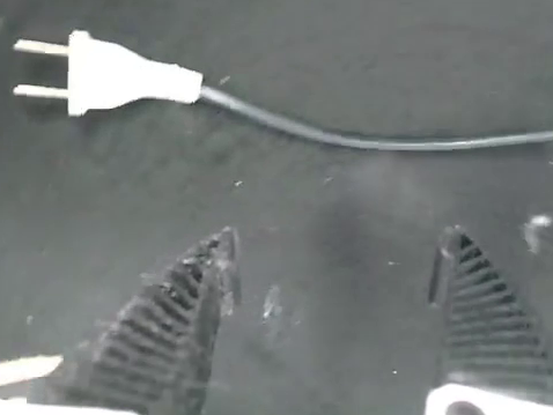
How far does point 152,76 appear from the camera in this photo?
161mm

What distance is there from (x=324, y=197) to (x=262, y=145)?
28 millimetres

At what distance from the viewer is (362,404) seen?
20.7cm

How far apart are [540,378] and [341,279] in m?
0.105

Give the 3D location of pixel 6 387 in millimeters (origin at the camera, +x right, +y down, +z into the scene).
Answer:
(-93, 62, 187)

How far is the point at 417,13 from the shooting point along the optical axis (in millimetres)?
167

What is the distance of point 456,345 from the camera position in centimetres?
9.5

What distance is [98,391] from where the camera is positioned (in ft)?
0.274

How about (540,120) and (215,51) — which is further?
(540,120)

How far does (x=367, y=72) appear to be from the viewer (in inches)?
6.70

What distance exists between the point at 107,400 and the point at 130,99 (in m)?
0.104

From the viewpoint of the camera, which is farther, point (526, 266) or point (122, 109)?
point (526, 266)

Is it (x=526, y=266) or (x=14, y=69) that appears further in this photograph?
(x=526, y=266)

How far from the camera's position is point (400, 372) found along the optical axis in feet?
0.673

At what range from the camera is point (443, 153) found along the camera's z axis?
18.2 centimetres

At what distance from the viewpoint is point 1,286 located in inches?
6.93

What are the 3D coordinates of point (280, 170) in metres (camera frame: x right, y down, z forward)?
(0.001, -0.012, 0.176)

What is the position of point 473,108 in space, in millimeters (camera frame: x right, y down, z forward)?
(68, -34, 178)

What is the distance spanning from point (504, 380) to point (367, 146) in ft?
0.336

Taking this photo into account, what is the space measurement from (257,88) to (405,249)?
0.257 feet

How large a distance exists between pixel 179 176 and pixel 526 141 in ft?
0.398
